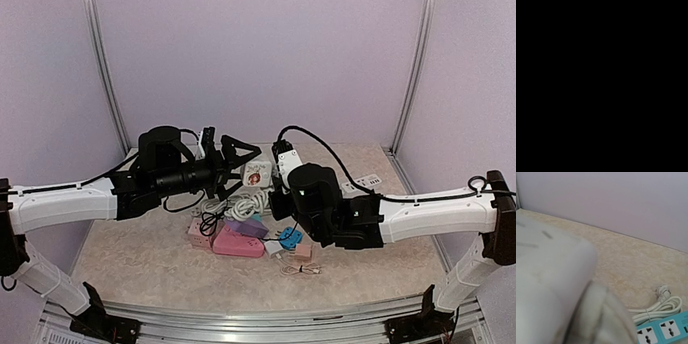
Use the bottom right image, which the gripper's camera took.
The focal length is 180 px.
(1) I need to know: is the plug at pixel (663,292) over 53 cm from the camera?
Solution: Nope
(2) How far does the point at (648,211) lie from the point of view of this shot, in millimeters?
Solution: 552 mm
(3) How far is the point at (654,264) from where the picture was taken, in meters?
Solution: 0.519 m
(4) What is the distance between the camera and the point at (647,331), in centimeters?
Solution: 32.0 cm
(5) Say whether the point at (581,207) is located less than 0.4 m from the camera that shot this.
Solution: Nope
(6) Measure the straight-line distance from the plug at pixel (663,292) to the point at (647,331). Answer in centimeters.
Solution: 10.5 cm
